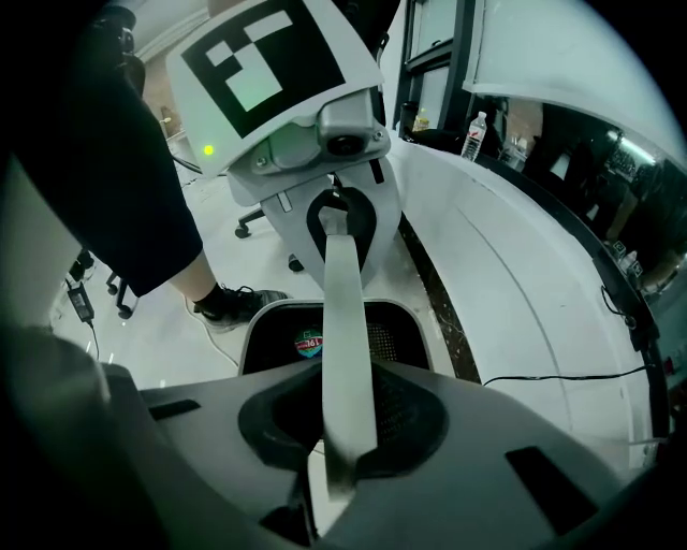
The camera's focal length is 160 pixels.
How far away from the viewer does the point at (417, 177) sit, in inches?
22.1 inches
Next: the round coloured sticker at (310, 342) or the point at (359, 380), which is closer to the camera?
the point at (359, 380)
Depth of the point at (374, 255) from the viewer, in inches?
5.1 inches
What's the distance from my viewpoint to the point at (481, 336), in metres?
0.295 metres
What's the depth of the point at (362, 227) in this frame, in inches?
5.1 inches
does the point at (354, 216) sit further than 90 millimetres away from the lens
yes
